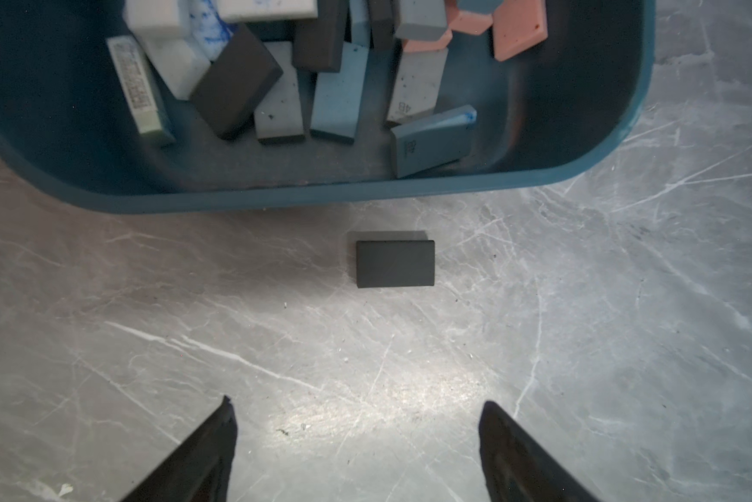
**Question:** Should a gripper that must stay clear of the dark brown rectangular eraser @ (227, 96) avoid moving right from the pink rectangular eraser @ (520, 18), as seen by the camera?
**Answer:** No

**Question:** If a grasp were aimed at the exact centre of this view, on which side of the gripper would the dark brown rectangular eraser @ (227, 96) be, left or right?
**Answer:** Left

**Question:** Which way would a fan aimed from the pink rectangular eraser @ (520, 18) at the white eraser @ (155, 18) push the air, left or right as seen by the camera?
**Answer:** Left

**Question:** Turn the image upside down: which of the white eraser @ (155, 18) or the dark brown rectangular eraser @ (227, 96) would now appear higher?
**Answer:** The dark brown rectangular eraser

